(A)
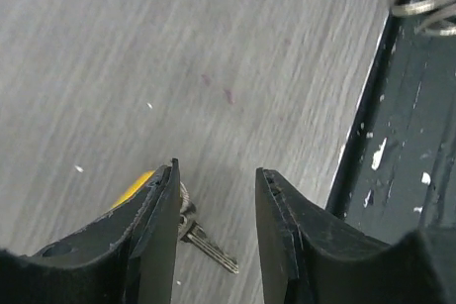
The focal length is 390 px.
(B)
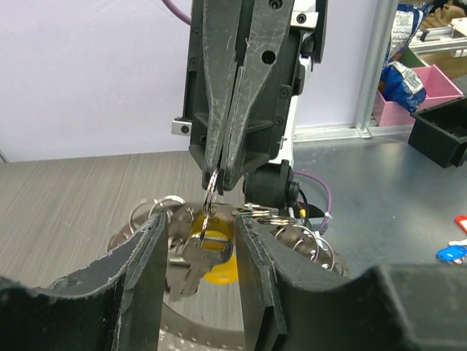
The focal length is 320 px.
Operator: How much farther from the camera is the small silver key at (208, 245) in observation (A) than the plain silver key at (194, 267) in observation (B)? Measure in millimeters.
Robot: 35 mm.
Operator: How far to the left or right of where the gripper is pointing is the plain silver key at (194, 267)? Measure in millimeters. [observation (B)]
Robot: 5 mm left.
